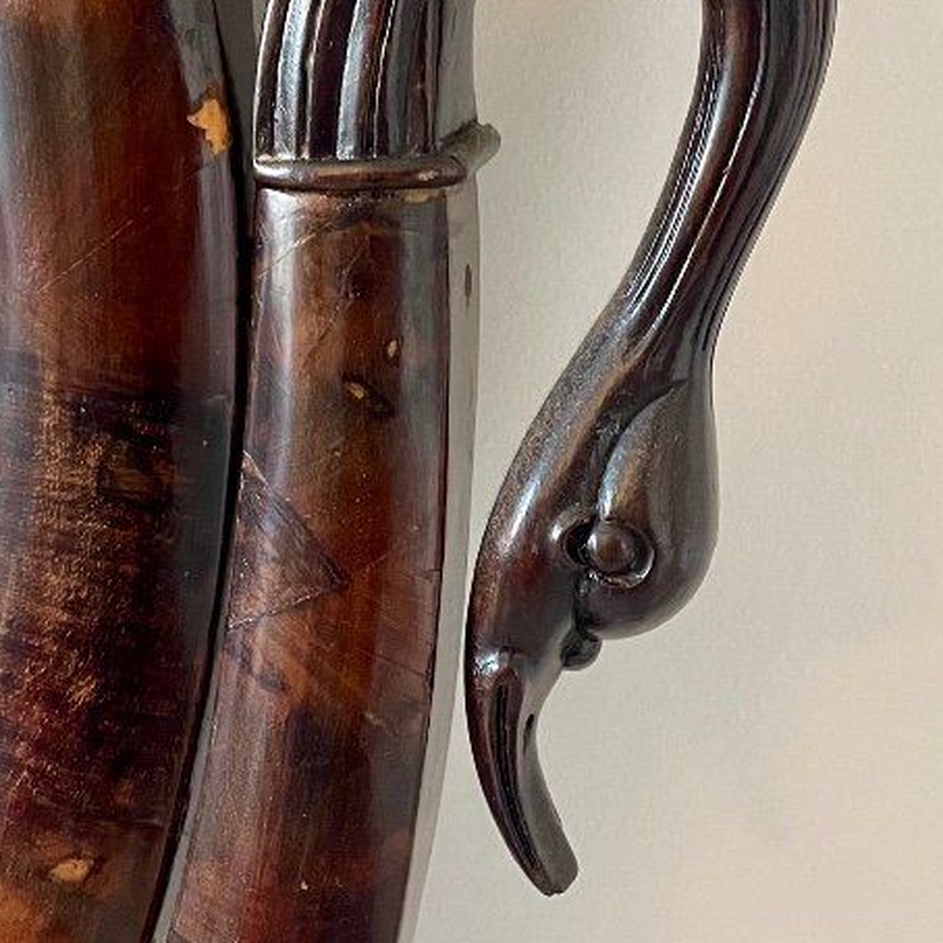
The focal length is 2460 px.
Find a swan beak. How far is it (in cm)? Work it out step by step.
Pixel: (518, 769)
Endpoints: (487, 655), (549, 896)
Apparent size = sqrt((549 - 487)^2 + (896 - 655)^2) = 249 px
True size ≈ 4.8 cm
Distance from the camera = focal length * true size / apparent size = 2460 * 4.8 / 249 = 47.4 cm
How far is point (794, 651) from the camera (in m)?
0.593
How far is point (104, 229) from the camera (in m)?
0.495
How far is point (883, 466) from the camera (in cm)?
57.9
